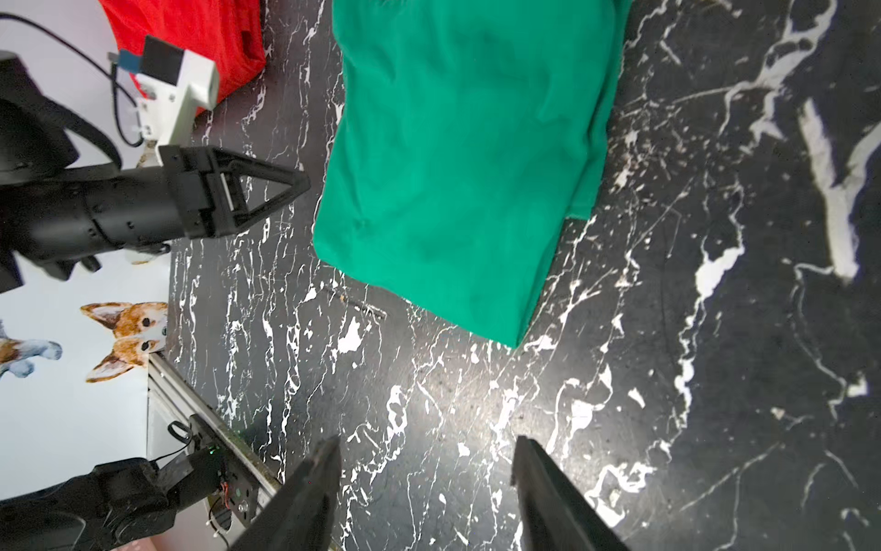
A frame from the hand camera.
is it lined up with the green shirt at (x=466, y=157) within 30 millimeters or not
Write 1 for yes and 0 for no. 0
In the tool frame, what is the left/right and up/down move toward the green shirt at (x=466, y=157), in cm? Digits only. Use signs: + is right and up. 3, 6
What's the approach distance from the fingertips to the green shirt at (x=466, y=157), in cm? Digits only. 17
